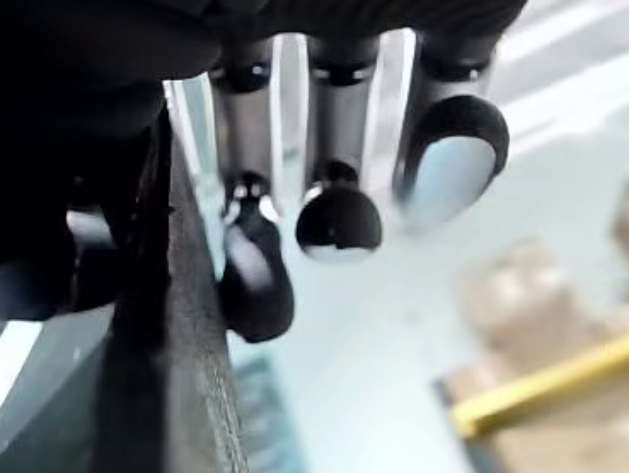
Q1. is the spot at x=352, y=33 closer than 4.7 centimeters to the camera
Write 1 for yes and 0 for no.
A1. 0

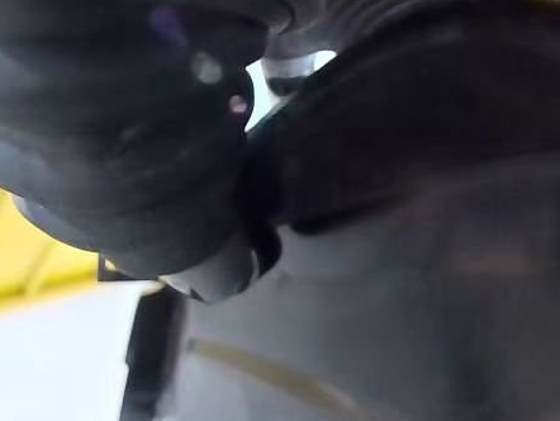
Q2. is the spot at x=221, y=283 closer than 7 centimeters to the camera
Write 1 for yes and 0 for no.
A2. 0

